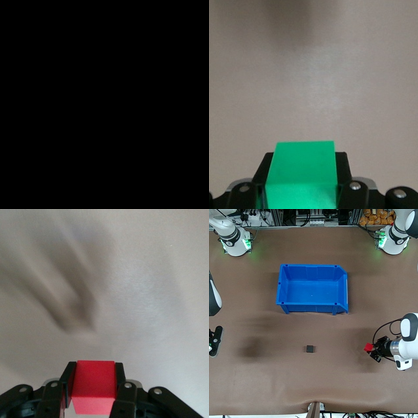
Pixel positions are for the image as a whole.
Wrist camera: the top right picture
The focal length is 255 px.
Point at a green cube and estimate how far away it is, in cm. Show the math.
Location: (302, 183)
Endpoints: (265, 185), (337, 185)
Span in the image = 337 - 265 = 72 px
True span ≈ 3.3 cm
Distance = focal length * true span / span in the image = 255 * 3.3 / 72 = 11.7 cm
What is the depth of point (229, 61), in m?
0.32
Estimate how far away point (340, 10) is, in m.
0.31
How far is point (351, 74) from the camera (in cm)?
33.6
